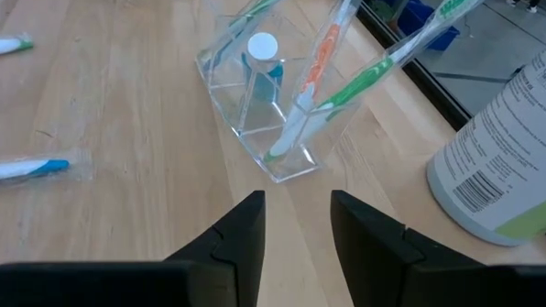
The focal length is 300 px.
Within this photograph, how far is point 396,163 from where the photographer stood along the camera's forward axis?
0.300 metres

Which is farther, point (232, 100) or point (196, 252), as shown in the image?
point (232, 100)

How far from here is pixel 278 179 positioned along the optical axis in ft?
0.810

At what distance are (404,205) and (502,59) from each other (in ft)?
12.510

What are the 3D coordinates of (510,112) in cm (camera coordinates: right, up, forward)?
(17.7, 3.1, 22.0)

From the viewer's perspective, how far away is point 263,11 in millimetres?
259

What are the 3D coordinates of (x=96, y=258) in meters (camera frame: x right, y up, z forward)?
(-0.104, -0.062, 0.172)

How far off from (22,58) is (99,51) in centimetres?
6.3

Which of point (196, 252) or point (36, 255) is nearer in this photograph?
point (196, 252)

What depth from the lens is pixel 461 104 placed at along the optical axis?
381 mm

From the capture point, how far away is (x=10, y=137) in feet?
0.681

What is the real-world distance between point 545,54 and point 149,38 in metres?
0.358

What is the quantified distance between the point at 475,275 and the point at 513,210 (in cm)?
24.8

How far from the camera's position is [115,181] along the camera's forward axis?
20.7 cm

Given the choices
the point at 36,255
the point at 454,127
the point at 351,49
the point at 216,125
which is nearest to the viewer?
the point at 36,255

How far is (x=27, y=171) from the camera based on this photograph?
18.7 centimetres

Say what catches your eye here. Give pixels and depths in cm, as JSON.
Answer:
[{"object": "toothbrushing station", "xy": [272, 122], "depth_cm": 29.2}]

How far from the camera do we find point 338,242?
0.097 m
